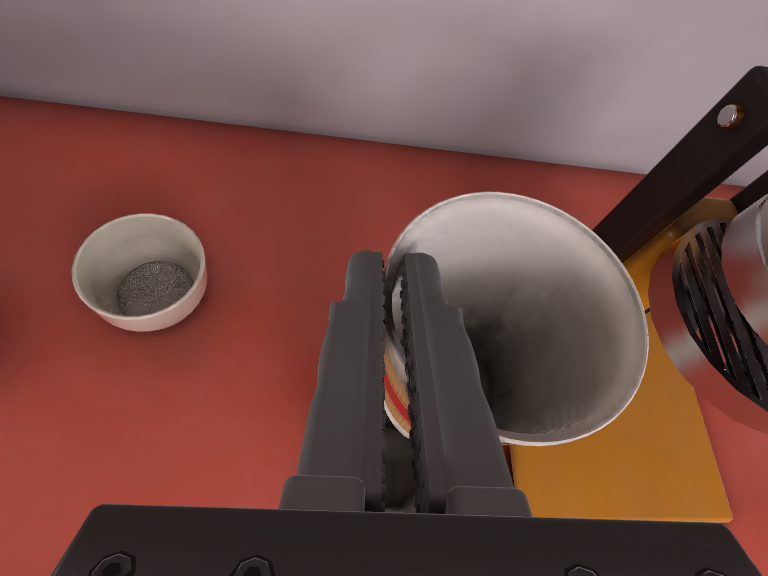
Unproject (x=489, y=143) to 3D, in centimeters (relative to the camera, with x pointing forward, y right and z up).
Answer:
(52.1, 11.5, 15.7)

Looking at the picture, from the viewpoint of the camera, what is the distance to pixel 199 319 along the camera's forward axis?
1.286 feet

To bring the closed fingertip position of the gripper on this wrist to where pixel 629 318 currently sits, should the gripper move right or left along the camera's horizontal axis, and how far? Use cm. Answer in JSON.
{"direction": "right", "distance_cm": 8.2}

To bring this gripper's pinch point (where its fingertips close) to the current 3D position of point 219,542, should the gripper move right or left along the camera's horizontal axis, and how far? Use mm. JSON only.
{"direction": "left", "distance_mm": 22}

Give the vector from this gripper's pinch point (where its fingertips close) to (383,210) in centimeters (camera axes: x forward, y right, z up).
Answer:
(30.6, -0.3, 7.2)

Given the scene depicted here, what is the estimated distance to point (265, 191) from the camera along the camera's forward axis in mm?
460

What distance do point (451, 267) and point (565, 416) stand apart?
0.076m

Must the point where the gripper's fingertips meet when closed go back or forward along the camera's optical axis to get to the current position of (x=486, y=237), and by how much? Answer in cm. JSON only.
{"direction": "forward", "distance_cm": 2.6}

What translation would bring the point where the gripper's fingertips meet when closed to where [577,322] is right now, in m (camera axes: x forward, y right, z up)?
(0.023, 0.074, -0.019)

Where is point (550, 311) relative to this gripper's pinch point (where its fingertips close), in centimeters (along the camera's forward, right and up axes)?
(3.6, 6.8, -1.5)

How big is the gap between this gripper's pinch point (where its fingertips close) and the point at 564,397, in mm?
83

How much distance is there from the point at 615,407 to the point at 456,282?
9.1 cm

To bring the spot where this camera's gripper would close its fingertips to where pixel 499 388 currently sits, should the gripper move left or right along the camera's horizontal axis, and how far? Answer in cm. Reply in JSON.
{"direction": "right", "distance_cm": 5.7}

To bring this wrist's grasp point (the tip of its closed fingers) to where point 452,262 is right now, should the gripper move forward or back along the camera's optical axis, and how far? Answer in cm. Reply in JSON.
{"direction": "forward", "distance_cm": 3.8}

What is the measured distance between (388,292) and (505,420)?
10.5 cm

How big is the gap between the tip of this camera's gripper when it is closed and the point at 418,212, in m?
0.321

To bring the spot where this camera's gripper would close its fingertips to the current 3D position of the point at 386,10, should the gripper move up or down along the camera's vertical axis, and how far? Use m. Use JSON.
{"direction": "up", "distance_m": 0.220}

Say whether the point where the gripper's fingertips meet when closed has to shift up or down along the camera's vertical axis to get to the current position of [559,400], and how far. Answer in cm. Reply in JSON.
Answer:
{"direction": "down", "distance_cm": 4.9}

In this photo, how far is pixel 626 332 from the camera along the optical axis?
6.48 inches

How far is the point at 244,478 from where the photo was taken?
1.130 ft
